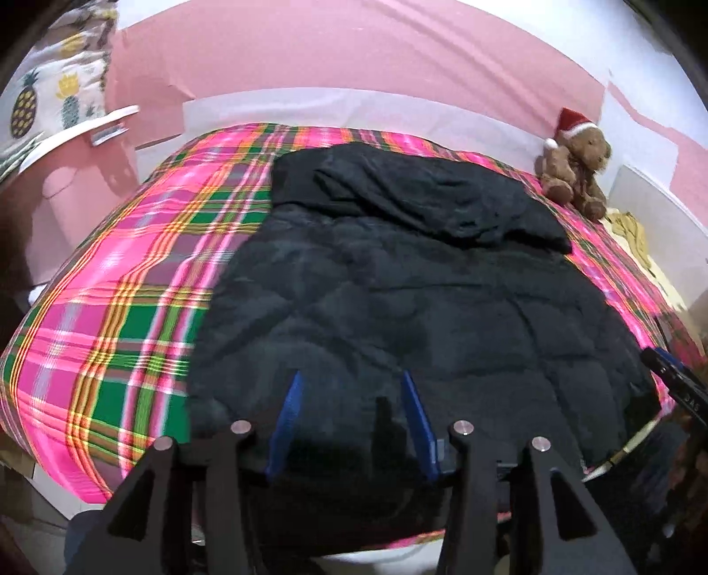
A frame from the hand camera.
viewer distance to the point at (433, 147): 0.789 meters
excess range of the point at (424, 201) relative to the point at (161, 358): 0.128 meters
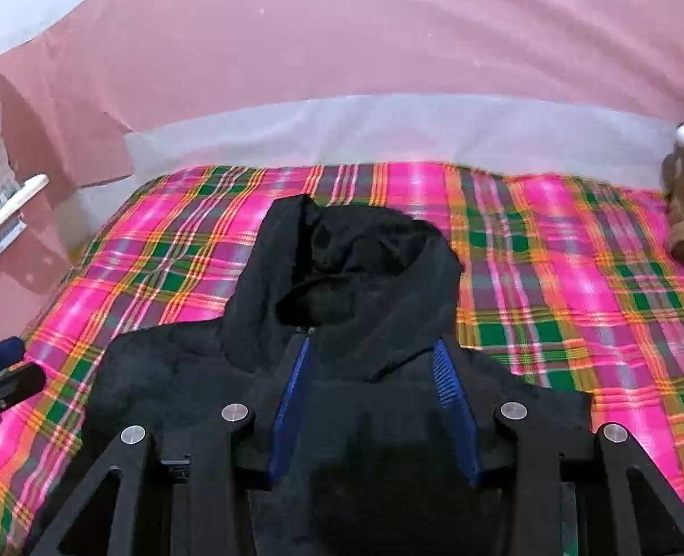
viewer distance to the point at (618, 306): 0.394 meters
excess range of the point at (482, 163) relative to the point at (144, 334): 0.308 meters
